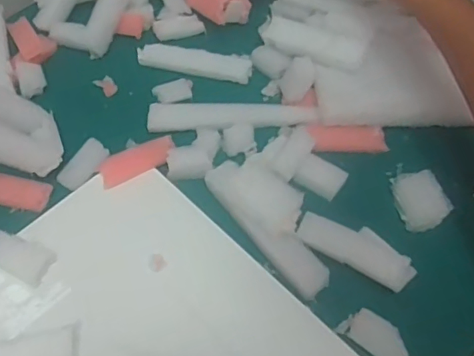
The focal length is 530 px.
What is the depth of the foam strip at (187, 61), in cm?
59.1
